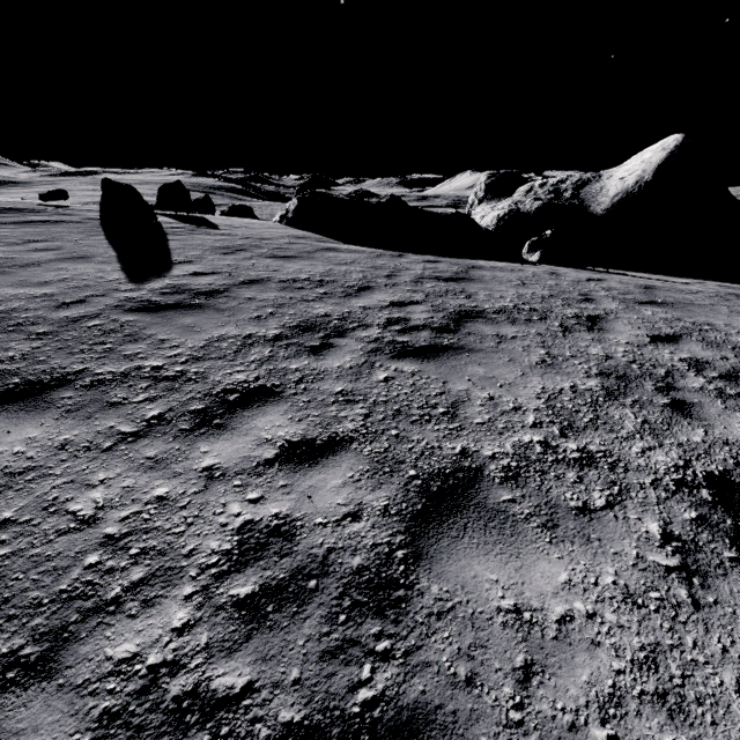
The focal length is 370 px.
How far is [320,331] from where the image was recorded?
5328 millimetres

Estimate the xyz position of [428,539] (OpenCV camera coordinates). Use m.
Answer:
(0.38, 1.10, 2.39)

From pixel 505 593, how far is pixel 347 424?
71.3 inches

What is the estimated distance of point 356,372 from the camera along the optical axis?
4297mm

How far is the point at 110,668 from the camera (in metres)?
1.71

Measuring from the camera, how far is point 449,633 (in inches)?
75.2

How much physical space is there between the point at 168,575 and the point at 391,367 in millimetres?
2998

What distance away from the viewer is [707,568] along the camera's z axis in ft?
7.55

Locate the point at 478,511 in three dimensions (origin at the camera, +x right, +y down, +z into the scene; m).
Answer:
(0.76, 1.00, 2.61)

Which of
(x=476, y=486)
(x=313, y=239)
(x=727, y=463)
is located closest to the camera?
(x=476, y=486)

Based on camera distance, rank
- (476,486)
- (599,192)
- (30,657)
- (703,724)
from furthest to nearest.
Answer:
(599,192) → (476,486) → (30,657) → (703,724)

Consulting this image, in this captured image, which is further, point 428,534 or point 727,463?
point 727,463

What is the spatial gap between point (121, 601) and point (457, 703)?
5.77 ft

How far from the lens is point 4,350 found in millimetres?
4332

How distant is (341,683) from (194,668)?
2.26ft

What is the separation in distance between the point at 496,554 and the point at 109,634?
2.15 m

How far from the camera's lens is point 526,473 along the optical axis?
297 cm

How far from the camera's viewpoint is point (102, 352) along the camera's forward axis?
4.44 meters

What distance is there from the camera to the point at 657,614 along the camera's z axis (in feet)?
6.69

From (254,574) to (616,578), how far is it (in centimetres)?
215

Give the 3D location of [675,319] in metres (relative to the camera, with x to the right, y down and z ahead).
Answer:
(5.48, -0.90, 6.62)

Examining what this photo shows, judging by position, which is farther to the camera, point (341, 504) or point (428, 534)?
point (341, 504)

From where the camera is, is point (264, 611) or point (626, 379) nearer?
point (264, 611)
